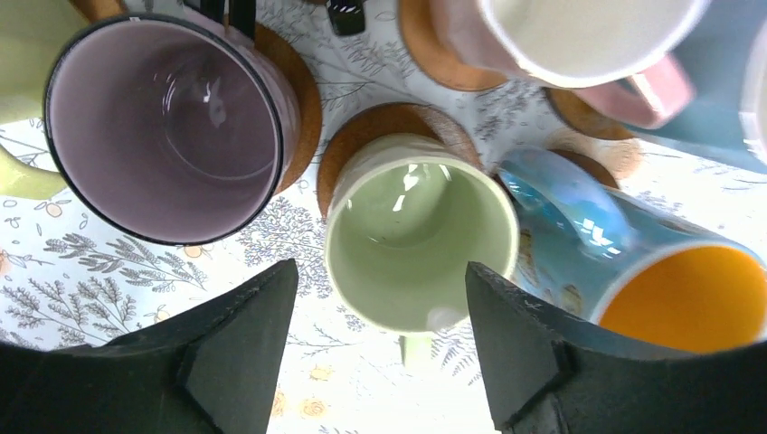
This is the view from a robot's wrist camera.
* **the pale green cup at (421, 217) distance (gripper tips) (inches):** 4.6
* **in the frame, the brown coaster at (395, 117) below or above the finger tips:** above
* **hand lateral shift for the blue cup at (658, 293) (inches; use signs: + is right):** 6.1
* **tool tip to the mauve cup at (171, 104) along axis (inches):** 4.4
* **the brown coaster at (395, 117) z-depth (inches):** 9.4
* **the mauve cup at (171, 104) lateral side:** left
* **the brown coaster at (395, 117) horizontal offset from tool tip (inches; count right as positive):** 0.3
